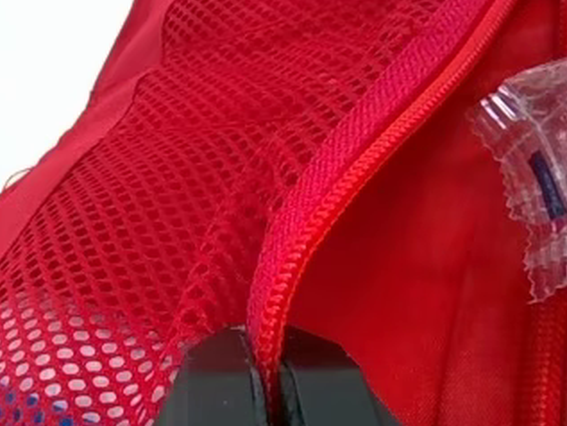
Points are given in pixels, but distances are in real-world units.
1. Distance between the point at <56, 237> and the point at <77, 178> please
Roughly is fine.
It's about 0.02 meters.
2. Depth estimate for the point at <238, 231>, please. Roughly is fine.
About 0.12 meters.
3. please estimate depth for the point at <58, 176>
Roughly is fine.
It's about 0.15 meters away.
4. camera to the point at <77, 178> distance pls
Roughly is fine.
It's about 0.15 meters away.
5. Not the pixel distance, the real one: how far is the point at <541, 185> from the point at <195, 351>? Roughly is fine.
Best guess: 0.07 meters.
